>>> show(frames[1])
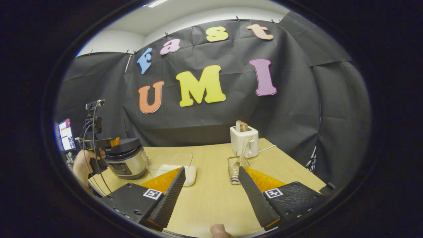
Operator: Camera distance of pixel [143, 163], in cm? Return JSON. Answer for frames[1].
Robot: {"value_cm": 43.9}
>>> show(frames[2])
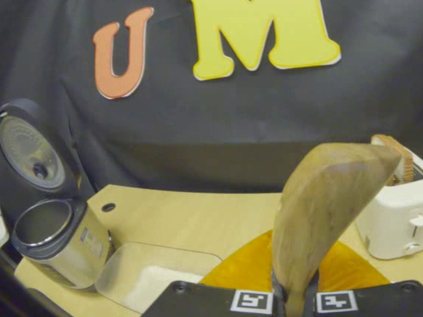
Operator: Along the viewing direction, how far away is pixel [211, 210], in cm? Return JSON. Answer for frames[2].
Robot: {"value_cm": 63.0}
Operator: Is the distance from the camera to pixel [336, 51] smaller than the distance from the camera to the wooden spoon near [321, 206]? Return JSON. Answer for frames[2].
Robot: {"value": false}
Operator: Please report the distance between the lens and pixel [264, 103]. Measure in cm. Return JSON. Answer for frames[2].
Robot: {"value_cm": 51.1}
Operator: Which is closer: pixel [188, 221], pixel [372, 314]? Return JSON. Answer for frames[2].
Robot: {"value": "pixel [372, 314]"}
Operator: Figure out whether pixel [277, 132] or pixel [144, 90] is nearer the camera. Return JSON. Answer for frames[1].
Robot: {"value": "pixel [277, 132]"}
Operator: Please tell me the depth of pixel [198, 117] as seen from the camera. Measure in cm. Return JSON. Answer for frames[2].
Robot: {"value_cm": 62.0}
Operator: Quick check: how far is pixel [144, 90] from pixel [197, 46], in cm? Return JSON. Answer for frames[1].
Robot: {"value_cm": 66.7}
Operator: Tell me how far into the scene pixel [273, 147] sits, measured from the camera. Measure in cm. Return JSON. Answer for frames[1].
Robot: {"value_cm": 60.3}
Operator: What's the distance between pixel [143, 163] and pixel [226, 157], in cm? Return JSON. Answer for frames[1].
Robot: {"value_cm": 45.5}
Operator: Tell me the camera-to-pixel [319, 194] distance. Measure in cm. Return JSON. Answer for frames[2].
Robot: {"value_cm": 6.8}
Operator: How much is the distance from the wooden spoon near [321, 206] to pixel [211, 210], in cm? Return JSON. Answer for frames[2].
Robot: {"value_cm": 57.9}
